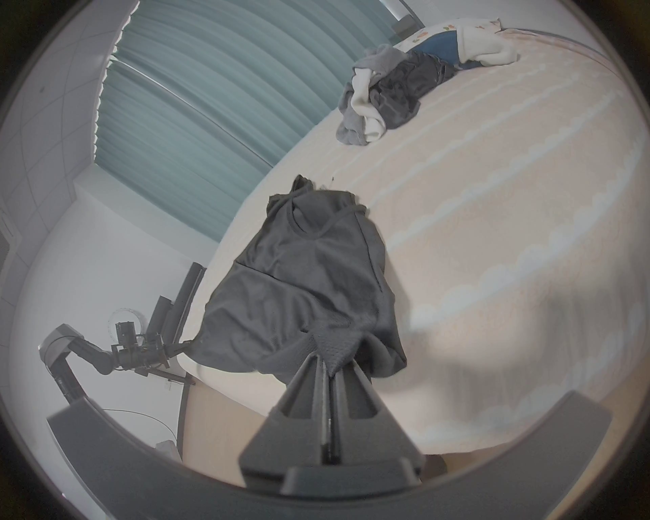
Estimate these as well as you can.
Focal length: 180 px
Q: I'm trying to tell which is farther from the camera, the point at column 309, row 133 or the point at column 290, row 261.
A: point at column 309, row 133
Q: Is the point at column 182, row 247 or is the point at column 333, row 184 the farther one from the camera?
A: point at column 182, row 247
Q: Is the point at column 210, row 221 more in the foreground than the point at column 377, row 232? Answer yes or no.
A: No.
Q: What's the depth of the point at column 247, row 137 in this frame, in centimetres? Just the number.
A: 137.7
